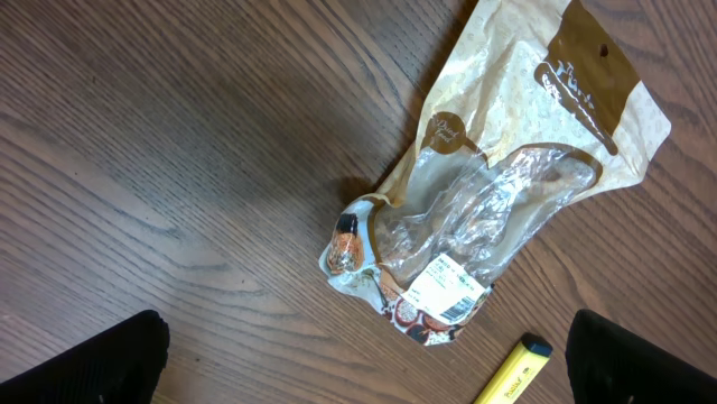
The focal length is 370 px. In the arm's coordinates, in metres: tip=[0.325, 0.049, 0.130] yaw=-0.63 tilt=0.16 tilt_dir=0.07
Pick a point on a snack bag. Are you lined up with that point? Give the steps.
Snack bag: at (543, 125)
Going straight down, the gripper lands at: (331, 179)
Offset right in the picture ≈ 0.112 m
Offset up in the picture ≈ 0.037 m
Picture right, in the arm's axes = (cos(yaw), sin(yaw)) = (cos(-0.63), sin(-0.63)) = (0.808, -0.589)
Picture up, in the arm's axes = (-sin(yaw), cos(yaw)) = (0.589, 0.808)
Move = offset right × picture right + offset up × picture up = 0.112 × (0.808, -0.589) + 0.037 × (0.589, 0.808) = (0.112, -0.036) m
New position = tip + move = (0.325, 0.049) + (0.112, -0.036) = (0.437, 0.013) m
Length of the move = √(0.112² + (-0.036)²) = 0.118 m
Lined up (within 0.02 m)? 0.118 ≥ 0.02, so no
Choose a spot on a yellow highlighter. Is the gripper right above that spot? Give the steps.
Yellow highlighter: at (527, 360)
Going straight down, the gripper lands at: (331, 179)
Offset right in the picture ≈ 0.148 m
Offset up in the picture ≈ -0.147 m
Picture right, in the arm's axes = (cos(yaw), sin(yaw)) = (cos(-0.63), sin(-0.63)) = (0.808, -0.589)
Picture up, in the arm's axes = (-sin(yaw), cos(yaw)) = (0.589, 0.808)
Move = offset right × picture right + offset up × picture up = 0.148 × (0.808, -0.589) + (-0.147) × (0.589, 0.808) = (0.033, -0.206) m
New position = tip + move = (0.325, 0.049) + (0.033, -0.206) = (0.358, -0.157) m
Length of the move = √(0.033² + (-0.206)²) = 0.209 m
Lined up (within 0.02 m)? 0.209 ≥ 0.02, so no
